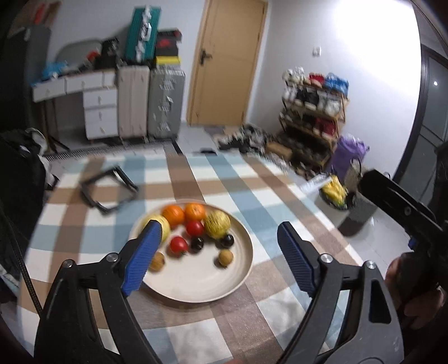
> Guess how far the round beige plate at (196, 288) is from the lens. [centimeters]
20.4
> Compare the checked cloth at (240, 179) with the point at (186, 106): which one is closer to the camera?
checked cloth at (240, 179)
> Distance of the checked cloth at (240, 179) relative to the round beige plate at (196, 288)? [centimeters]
32.8
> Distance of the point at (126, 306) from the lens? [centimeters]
4.5
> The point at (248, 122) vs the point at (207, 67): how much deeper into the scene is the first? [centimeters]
73.6
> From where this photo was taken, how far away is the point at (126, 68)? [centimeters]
113.4
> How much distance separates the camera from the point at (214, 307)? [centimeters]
18.5
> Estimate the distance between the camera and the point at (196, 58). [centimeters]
176.8
